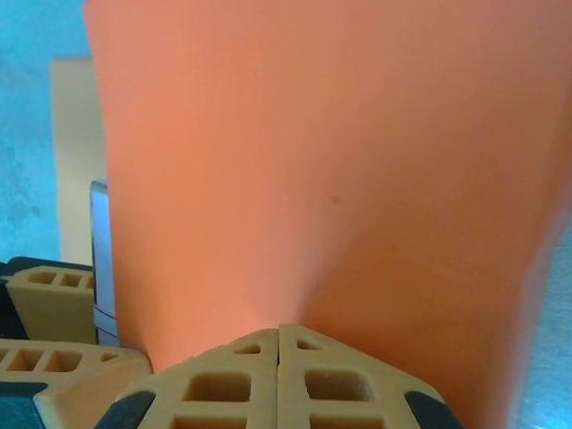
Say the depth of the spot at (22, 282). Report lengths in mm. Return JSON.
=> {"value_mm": 174}
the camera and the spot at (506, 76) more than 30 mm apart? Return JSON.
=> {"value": true}
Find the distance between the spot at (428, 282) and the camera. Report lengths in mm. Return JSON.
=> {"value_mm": 90}
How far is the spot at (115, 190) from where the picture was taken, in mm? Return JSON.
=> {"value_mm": 142}
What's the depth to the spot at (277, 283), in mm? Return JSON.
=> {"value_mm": 107}
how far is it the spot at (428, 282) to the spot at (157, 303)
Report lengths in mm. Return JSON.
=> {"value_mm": 92}
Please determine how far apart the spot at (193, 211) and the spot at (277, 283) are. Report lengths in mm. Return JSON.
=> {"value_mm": 35}
